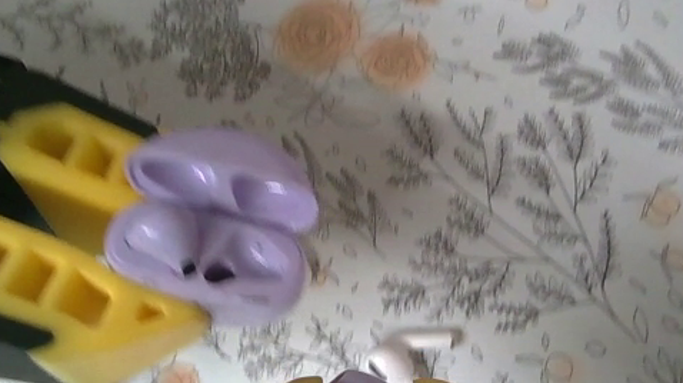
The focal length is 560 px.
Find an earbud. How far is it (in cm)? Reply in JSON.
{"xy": [163, 230], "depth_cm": 12.6}
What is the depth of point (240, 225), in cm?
13.7
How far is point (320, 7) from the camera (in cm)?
26.1
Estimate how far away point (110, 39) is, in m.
0.287
